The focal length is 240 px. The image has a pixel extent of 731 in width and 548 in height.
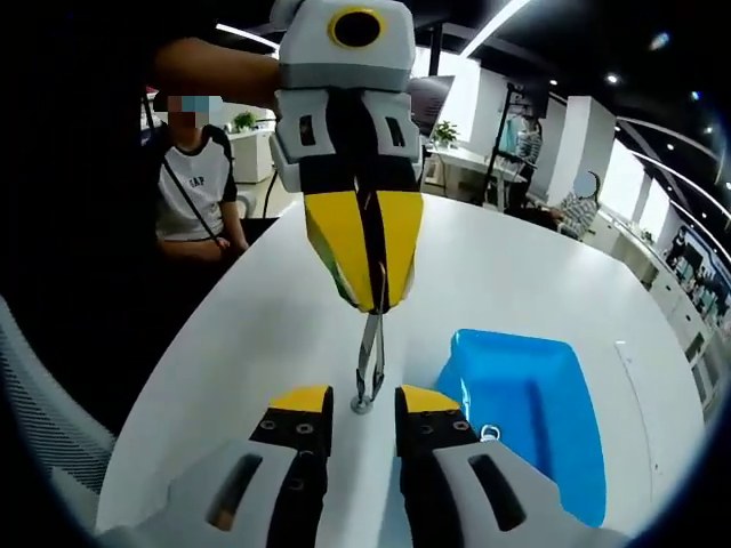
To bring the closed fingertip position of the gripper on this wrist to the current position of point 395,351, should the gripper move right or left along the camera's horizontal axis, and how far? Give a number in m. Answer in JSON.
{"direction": "right", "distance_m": 0.021}

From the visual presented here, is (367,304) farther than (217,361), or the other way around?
(217,361)

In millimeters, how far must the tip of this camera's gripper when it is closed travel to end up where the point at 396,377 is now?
61

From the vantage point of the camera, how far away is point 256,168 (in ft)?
8.874

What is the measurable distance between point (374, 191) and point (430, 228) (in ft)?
1.092

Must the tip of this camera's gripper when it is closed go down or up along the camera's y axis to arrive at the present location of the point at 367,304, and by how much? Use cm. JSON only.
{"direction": "up", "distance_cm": 5.2}

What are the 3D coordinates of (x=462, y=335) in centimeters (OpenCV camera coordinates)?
(6.5, 3.8, 15.3)

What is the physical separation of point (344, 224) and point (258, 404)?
0.142 metres

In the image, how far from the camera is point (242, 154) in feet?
8.366

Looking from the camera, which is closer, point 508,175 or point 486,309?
point 486,309

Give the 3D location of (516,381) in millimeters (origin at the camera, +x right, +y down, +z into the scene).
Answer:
(135, 92, 172)

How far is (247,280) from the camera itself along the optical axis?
0.249m

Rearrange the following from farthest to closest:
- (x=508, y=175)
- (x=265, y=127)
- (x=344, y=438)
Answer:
(x=265, y=127) > (x=508, y=175) > (x=344, y=438)

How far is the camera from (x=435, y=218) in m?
0.454

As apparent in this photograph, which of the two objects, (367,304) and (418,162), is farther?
(418,162)

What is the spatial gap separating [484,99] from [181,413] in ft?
15.064

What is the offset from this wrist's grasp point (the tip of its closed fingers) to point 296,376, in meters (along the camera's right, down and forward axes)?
(-0.058, 0.013, 0.044)

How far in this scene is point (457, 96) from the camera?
290.9cm

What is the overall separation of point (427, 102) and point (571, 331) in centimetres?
71.0

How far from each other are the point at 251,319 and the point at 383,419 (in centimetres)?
14.6

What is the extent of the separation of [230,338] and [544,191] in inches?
171.48

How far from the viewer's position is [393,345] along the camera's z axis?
0.206 metres

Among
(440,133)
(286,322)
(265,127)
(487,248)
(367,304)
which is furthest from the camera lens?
(265,127)

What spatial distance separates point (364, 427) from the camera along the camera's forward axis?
0.473 feet

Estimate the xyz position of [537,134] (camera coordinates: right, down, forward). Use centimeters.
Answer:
(130.5, -110.9, 125.2)

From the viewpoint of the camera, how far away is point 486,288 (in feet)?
0.952

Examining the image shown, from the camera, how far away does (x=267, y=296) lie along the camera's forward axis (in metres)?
0.235
